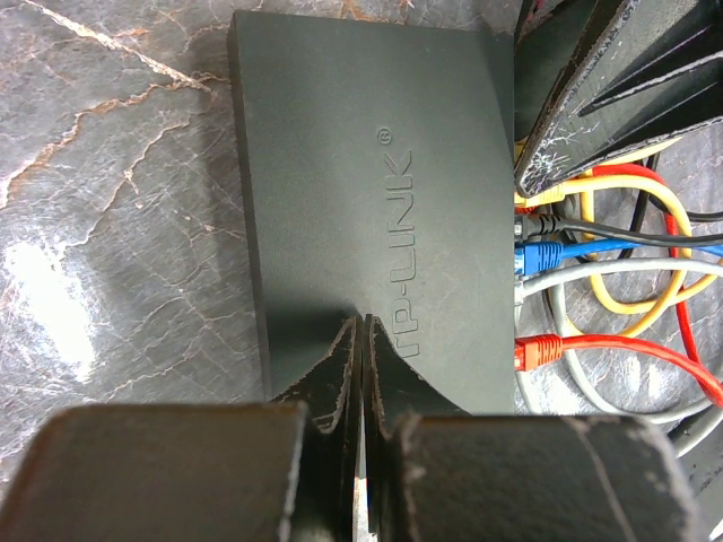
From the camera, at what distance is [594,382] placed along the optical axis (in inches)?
10.67

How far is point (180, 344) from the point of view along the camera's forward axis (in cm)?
15.4

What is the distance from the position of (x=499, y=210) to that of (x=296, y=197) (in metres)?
0.080

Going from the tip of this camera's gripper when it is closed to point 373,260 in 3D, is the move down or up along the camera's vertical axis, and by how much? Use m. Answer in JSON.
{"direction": "up", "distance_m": 0.023}

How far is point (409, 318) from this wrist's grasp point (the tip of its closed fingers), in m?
0.021

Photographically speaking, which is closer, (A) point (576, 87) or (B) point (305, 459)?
(B) point (305, 459)

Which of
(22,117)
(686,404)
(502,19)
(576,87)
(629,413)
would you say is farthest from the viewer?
(686,404)

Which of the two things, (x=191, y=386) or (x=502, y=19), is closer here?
(x=191, y=386)

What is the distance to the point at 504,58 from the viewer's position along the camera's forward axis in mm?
163

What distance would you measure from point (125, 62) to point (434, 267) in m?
0.120

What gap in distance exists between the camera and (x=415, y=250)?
15.8 centimetres

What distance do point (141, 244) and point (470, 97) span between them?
4.90 inches

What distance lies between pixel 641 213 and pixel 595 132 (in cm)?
12.2

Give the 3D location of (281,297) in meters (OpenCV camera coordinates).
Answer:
(-0.027, 0.008, 0.142)

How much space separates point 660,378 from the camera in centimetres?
30.6

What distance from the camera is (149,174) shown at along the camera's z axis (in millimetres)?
142

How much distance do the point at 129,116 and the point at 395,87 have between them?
8.6 cm

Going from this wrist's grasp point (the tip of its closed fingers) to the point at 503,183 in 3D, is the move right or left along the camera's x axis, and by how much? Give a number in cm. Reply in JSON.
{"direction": "right", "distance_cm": 5.4}

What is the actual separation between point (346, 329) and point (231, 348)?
5.3cm

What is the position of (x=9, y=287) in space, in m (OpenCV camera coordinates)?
(-0.106, 0.004, 0.129)

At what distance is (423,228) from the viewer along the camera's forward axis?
0.520ft

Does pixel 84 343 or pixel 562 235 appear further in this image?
pixel 562 235

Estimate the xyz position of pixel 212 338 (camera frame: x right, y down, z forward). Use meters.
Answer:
(-0.056, 0.024, 0.159)

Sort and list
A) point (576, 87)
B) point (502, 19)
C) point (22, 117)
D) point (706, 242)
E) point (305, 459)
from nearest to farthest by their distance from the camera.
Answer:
point (305, 459)
point (22, 117)
point (576, 87)
point (502, 19)
point (706, 242)

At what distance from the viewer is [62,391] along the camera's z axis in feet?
0.456

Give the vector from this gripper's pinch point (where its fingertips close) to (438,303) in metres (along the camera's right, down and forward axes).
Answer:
(0.028, -0.007, 0.016)

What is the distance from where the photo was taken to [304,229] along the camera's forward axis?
14.1 cm
